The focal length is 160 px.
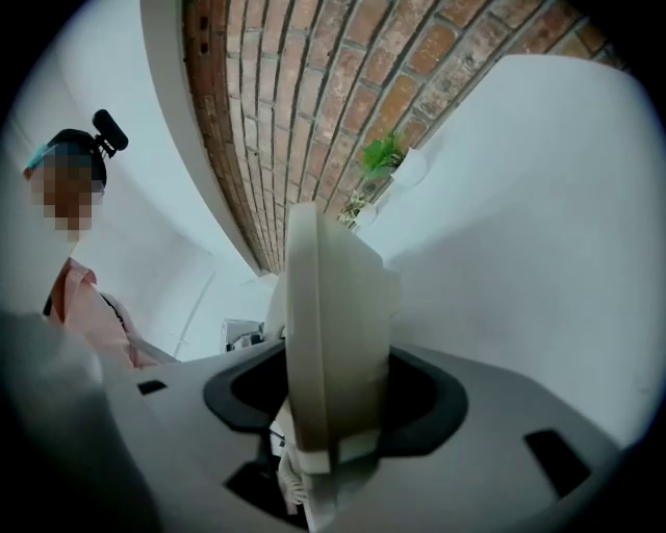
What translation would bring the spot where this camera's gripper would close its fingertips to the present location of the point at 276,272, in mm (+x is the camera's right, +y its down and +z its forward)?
(-732, 50, 1886)

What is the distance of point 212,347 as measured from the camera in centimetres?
182.5

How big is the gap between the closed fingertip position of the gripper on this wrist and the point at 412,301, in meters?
0.094

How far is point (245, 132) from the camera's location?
36.8 cm

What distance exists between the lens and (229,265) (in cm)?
215.5

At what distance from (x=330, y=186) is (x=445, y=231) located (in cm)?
41.2

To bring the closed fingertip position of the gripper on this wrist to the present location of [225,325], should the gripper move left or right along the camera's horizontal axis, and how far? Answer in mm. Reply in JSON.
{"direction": "left", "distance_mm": 157}

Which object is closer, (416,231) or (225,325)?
(416,231)

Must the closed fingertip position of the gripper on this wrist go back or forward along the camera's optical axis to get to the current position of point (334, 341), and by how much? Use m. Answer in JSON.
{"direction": "back", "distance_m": 0.035}

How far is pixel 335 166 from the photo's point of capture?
0.392 metres

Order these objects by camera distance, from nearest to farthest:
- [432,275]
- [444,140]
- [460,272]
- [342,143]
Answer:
[460,272] → [432,275] → [444,140] → [342,143]

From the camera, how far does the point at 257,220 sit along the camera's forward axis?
868 mm

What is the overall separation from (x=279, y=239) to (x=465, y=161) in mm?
1014

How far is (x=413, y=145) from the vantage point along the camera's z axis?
265mm

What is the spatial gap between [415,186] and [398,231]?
3.25 inches

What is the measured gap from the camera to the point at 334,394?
0.065 meters

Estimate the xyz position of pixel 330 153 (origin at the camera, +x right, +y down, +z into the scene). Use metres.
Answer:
(-0.006, -0.291, 0.364)

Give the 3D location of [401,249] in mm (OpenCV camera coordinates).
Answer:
(92, -20, 202)

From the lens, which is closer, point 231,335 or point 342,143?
point 231,335

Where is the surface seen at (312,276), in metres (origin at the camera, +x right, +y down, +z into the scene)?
(-0.010, 0.006, 0.075)

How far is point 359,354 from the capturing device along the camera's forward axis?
7.7 cm

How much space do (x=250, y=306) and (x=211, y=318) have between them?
0.630 m

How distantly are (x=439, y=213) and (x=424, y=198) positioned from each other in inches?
2.17

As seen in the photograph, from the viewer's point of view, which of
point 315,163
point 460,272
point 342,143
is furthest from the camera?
point 315,163

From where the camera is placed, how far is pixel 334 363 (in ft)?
0.225

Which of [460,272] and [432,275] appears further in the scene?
[432,275]

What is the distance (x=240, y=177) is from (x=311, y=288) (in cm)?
74.0
